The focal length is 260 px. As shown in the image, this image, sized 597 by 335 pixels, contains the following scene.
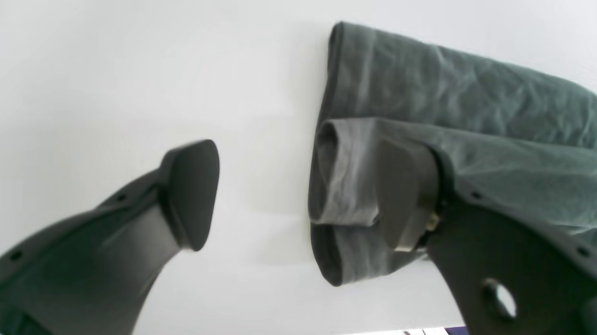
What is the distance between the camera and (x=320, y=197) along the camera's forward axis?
0.157 meters

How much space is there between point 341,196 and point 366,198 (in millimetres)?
16

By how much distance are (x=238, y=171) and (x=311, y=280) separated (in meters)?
0.089

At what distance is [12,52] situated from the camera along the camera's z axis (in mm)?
142

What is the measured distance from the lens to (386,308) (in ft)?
0.616

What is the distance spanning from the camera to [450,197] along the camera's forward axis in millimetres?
71

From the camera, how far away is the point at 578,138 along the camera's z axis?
186 mm

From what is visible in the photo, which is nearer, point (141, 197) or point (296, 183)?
point (141, 197)

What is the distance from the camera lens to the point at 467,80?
0.556 feet

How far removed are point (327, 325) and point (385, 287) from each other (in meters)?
0.049

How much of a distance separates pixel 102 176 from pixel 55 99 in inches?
1.89

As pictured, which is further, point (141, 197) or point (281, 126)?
point (281, 126)

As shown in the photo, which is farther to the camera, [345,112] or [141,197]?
[345,112]

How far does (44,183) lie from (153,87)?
8.2 cm

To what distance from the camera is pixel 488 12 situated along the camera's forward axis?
7.07 inches

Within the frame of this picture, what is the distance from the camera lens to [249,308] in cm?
17.1

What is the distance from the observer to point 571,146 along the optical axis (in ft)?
0.610

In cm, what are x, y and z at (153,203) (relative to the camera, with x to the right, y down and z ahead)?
(-4.0, 1.0, 7.2)

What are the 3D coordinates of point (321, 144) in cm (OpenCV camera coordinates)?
(1.4, -1.4, 15.9)

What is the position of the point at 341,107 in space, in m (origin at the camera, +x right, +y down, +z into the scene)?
(0.027, -0.037, 0.161)

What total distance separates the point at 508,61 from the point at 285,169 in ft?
0.592
